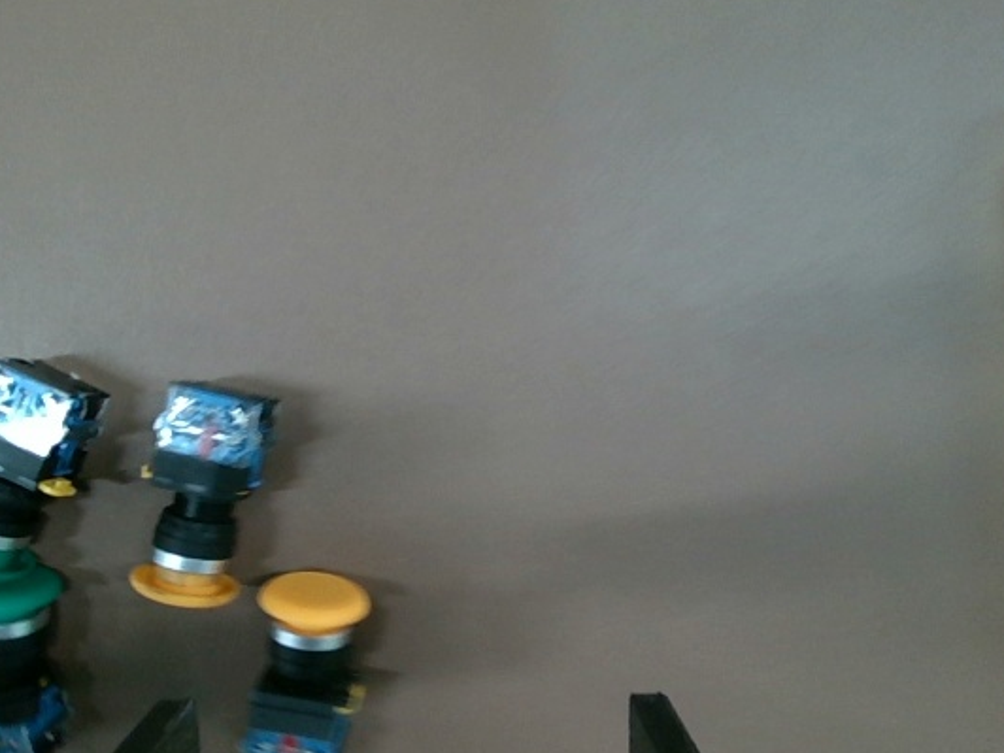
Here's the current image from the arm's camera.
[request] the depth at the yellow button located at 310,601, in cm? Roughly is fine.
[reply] 27
